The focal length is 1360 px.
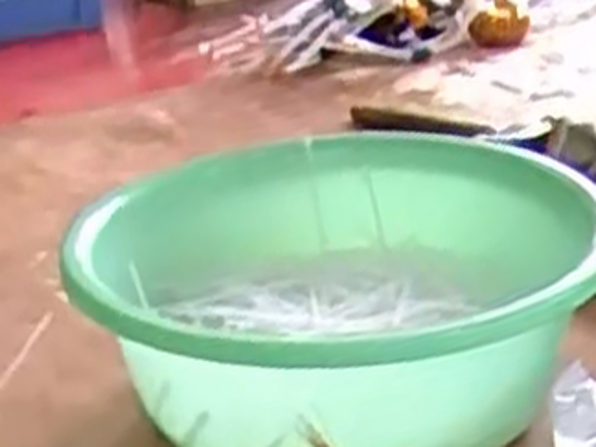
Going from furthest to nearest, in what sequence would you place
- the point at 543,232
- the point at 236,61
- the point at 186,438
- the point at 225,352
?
the point at 236,61 → the point at 543,232 → the point at 186,438 → the point at 225,352

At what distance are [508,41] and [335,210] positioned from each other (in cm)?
72.9

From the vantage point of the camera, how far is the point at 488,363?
2.245 feet

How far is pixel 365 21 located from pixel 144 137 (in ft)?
1.107

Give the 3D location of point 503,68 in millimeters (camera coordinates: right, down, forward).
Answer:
(222, -167, 1459)

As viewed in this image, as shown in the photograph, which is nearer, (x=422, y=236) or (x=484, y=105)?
(x=422, y=236)

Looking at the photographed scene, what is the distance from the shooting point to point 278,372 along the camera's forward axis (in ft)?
2.142

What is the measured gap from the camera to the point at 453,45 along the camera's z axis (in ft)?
5.213

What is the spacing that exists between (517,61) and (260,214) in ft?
2.219

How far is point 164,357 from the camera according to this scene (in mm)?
685

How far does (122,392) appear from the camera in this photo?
83.5 centimetres

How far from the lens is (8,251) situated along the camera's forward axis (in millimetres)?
1081

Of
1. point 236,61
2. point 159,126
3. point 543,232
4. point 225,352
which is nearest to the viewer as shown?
point 225,352

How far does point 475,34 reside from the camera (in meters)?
1.573

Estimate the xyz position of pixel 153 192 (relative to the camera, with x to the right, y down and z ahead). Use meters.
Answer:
(-0.089, -0.019, 0.847)

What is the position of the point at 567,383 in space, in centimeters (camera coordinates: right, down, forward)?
(14.4, 8.5, 71.5)

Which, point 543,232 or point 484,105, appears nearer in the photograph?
point 543,232

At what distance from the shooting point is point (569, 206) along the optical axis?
80.3cm

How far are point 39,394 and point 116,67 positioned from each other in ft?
2.896

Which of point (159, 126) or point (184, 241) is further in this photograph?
point (159, 126)

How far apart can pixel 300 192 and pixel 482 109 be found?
0.583 metres

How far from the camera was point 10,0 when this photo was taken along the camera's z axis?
69.02 inches

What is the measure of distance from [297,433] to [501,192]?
9.95 inches
